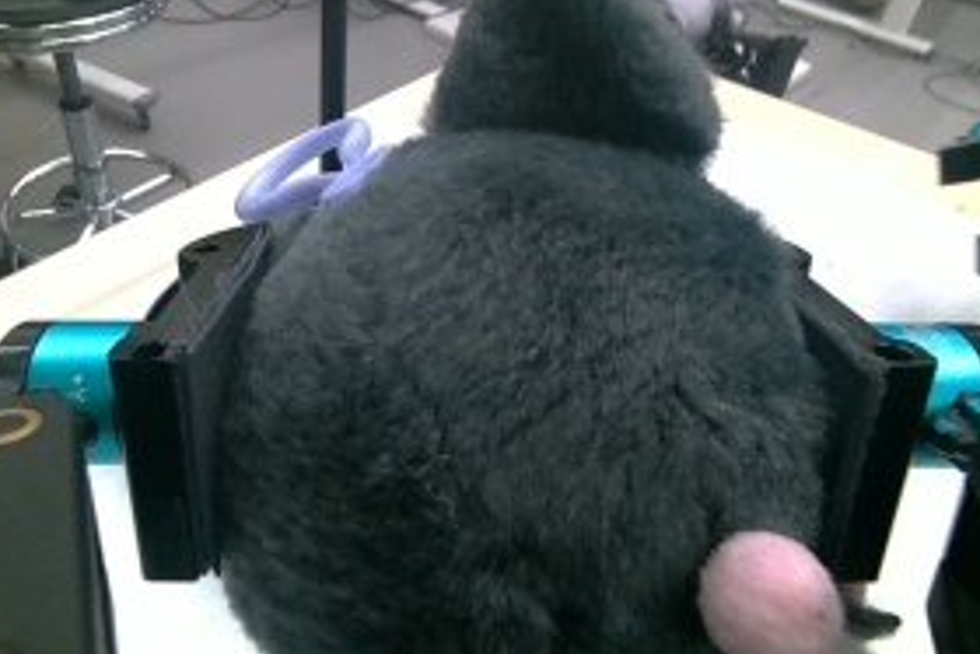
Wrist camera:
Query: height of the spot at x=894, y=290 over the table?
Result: 0.0 centimetres
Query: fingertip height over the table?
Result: 18.7 centimetres
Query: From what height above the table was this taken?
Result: 26.5 centimetres
